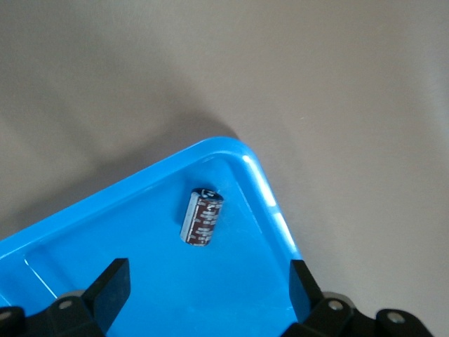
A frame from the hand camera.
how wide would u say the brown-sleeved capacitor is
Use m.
0.027 metres.

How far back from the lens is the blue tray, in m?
0.256 metres.

